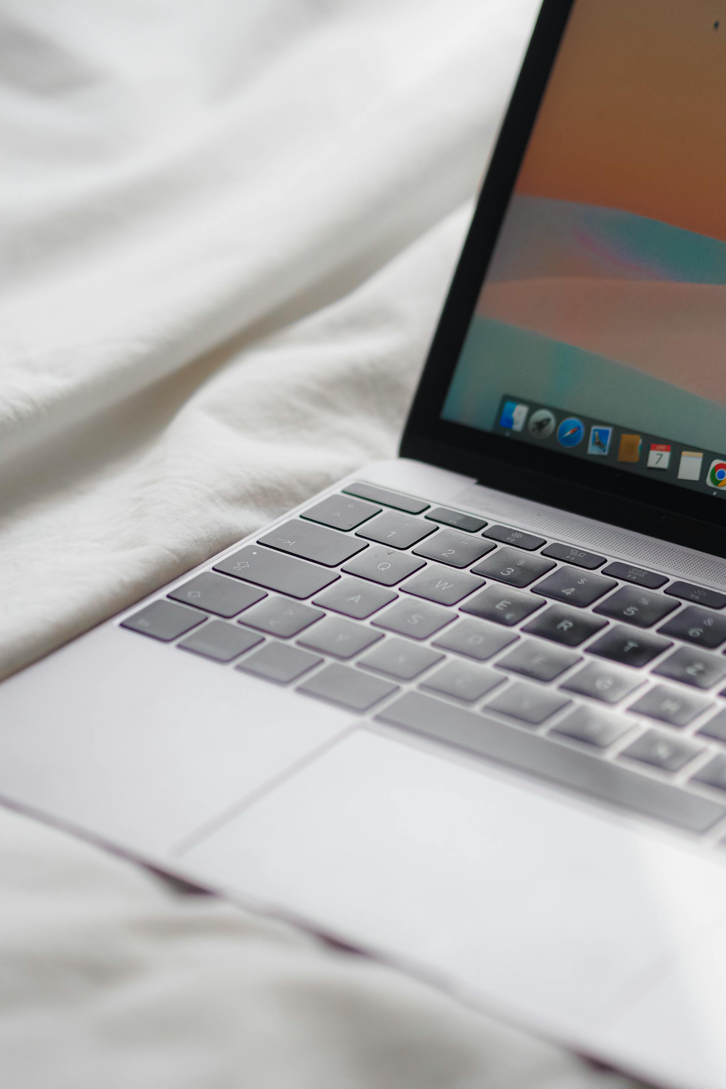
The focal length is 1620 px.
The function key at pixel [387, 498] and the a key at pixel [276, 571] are 0.047 m apart.
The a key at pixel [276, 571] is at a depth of 0.418 m.
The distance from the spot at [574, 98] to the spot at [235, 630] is 0.177 m.
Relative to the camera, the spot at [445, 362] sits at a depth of 0.462 m.
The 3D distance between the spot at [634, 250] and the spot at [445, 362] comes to 0.062 m.
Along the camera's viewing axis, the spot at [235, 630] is 0.397 m out.
